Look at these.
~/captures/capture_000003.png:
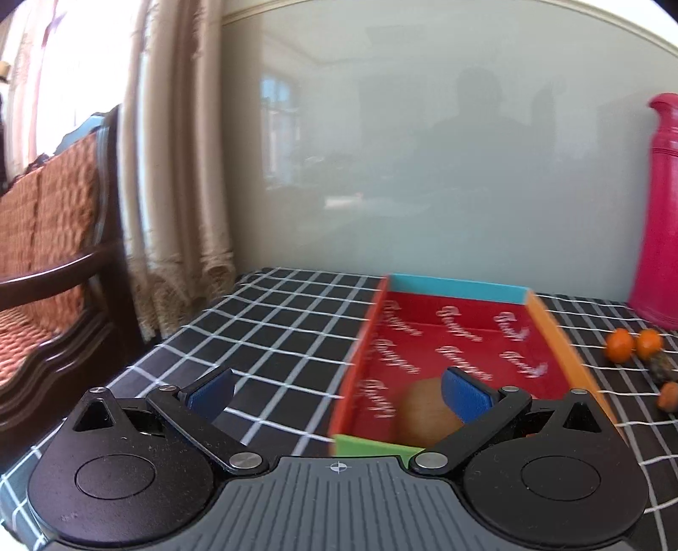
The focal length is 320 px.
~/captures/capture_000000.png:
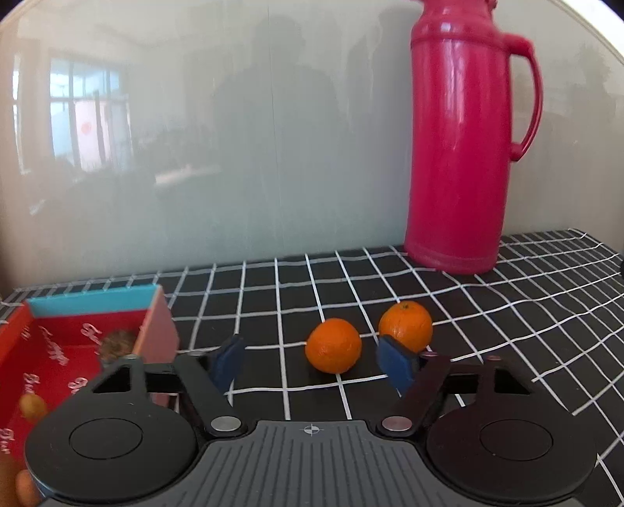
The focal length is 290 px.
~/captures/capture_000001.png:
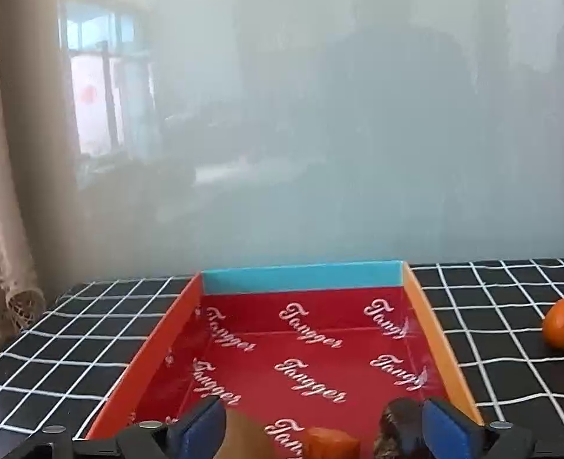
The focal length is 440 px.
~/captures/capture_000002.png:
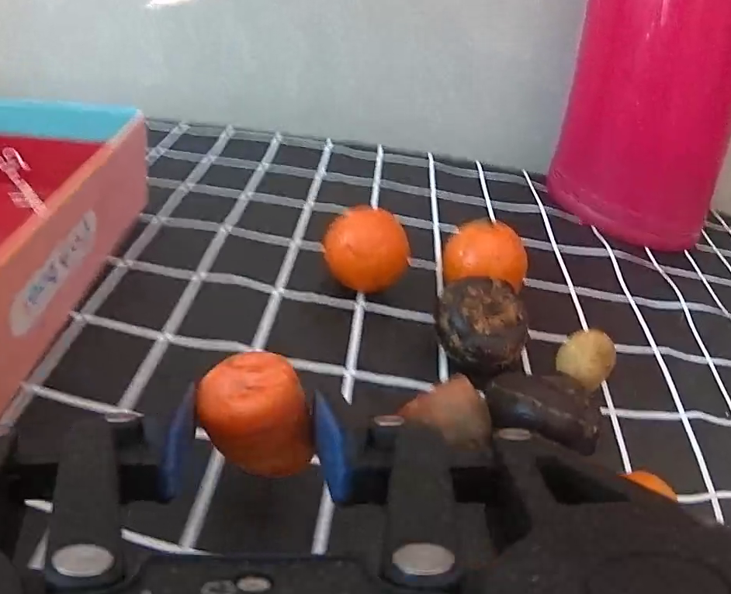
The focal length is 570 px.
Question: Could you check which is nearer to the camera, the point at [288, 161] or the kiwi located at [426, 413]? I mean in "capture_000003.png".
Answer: kiwi located at [426, 413]

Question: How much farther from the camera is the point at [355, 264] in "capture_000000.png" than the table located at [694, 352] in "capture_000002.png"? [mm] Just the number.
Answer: 73

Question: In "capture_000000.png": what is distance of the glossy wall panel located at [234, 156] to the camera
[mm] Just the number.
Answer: 342

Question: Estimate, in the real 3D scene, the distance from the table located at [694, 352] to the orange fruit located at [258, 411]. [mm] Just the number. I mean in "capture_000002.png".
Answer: 256

